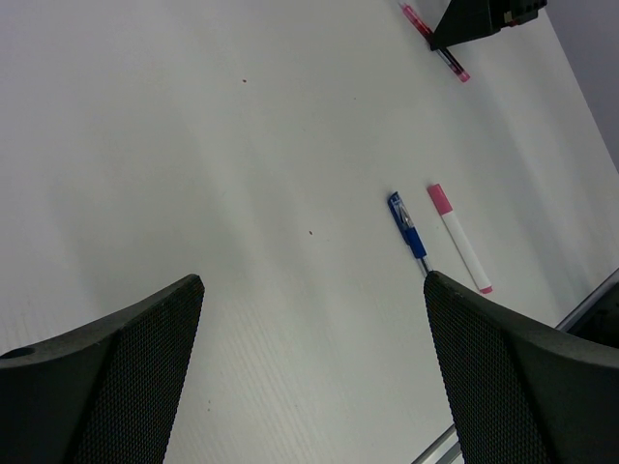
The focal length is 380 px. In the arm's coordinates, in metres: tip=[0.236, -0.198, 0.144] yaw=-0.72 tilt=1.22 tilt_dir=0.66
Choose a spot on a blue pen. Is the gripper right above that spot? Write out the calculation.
Blue pen: pixel (397, 205)
Spot straight below the gripper: (225, 310)
Gap right in the picture ≈ 0.151 m
Gap up in the picture ≈ 0.101 m
Picture right, in the arm's axes = (cos(yaw), sin(yaw)) = (cos(-0.72), sin(-0.72)) = (0.752, -0.659)
Picture up, in the arm's axes = (-sin(yaw), cos(yaw)) = (0.659, 0.752)
Move = gap right × picture right + gap up × picture up = 0.151 × (0.752, -0.659) + 0.101 × (0.659, 0.752) = (0.180, -0.024) m
Target = tip + move = (0.236, -0.198) + (0.180, -0.024) = (0.416, -0.222) m
Length of the move = √(0.180² + (-0.024)²) = 0.182 m
Lined up (within 0.02 m)? 0.182 ≥ 0.02, so no
